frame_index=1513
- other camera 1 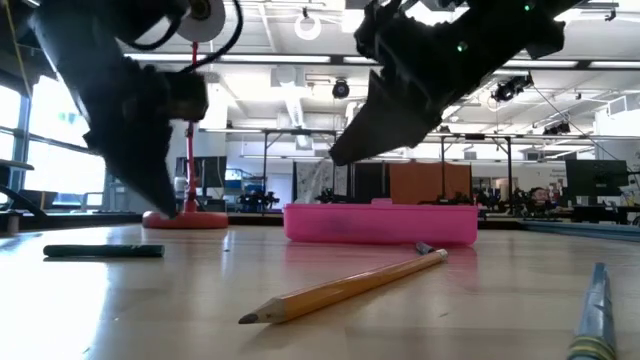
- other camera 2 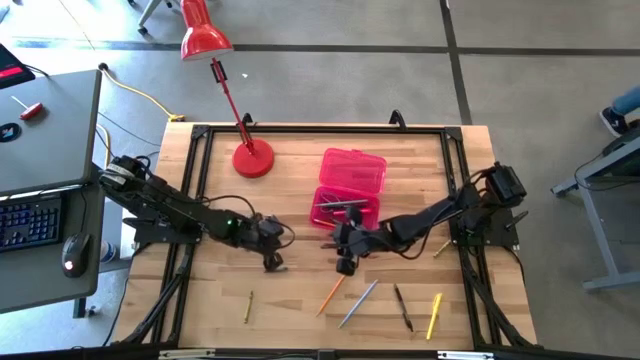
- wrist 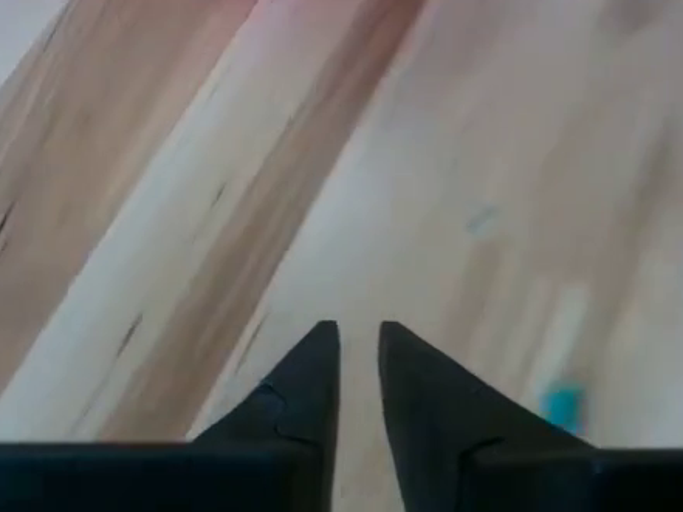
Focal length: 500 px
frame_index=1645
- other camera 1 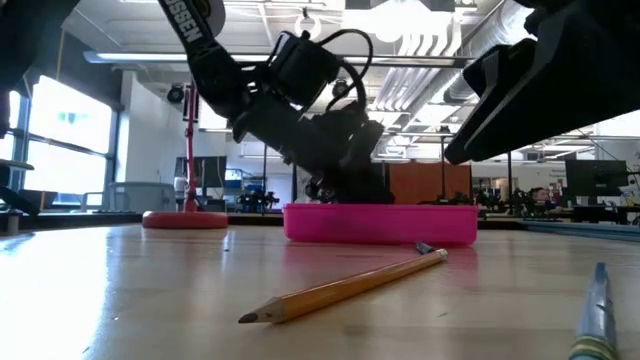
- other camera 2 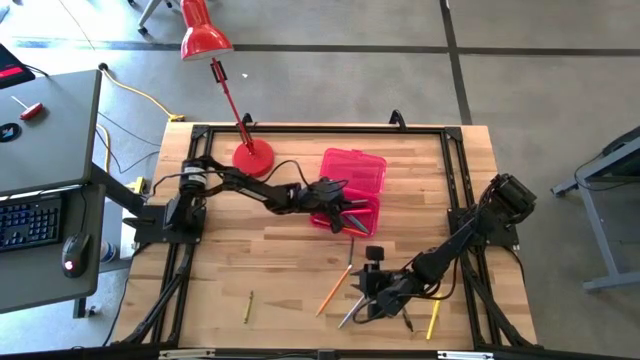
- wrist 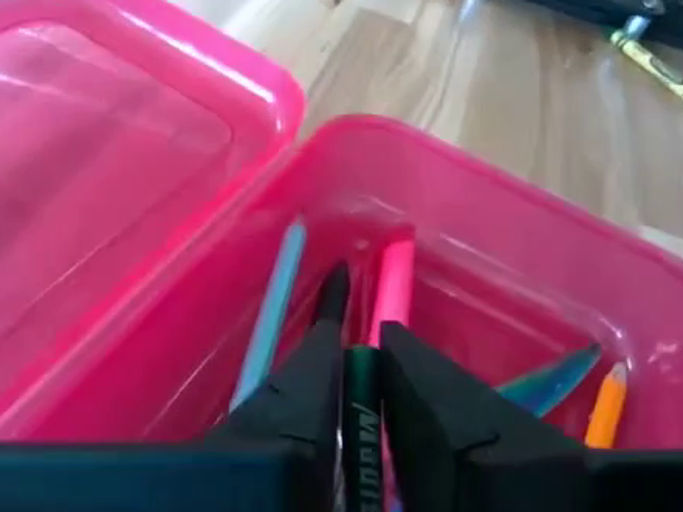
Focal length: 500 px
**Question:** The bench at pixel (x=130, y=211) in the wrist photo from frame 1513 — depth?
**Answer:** 5.2in, roughly.

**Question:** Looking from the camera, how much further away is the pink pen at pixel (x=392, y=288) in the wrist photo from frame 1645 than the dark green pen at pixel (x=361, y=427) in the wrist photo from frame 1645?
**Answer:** I'd say 2.7in.

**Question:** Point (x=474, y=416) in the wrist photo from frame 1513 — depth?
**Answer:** Depth: 2.6in.

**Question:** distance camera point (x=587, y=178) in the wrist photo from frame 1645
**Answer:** 9.6in.

